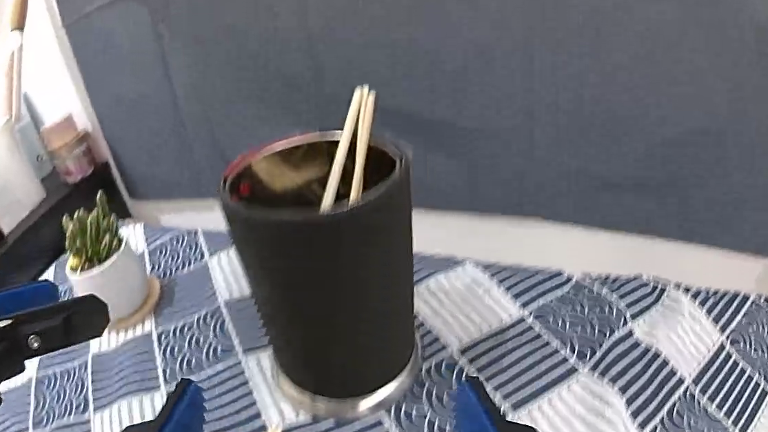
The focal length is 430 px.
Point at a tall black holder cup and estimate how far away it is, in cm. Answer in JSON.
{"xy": [330, 279], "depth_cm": 21.6}
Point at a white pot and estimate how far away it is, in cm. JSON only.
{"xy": [119, 282], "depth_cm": 36.8}
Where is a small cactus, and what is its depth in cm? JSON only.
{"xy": [92, 239], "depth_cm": 35.4}
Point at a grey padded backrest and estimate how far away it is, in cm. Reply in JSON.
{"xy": [613, 21], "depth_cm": 24.0}
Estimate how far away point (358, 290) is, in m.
0.224
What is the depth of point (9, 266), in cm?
46.2
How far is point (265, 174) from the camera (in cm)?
26.1
